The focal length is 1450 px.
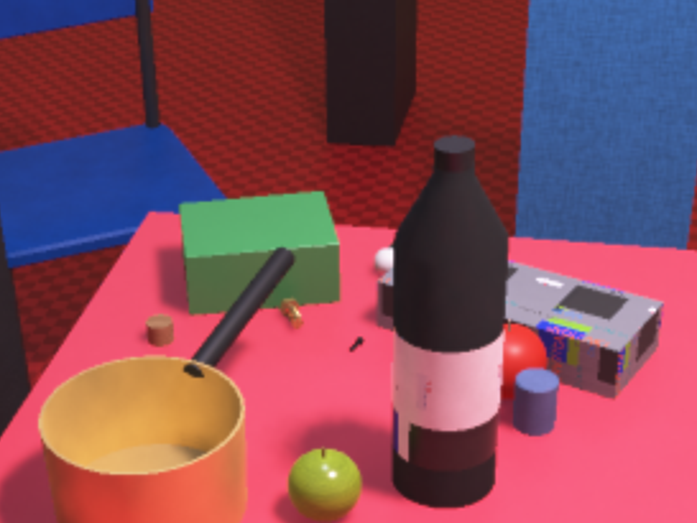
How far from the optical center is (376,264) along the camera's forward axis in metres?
1.545

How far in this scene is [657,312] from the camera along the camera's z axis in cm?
138.8

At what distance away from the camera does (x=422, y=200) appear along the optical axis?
1111mm

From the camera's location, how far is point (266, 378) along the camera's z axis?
4.544 feet

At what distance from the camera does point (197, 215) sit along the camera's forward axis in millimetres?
1534

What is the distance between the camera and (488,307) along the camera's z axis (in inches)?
44.36

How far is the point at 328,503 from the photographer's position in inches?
45.87

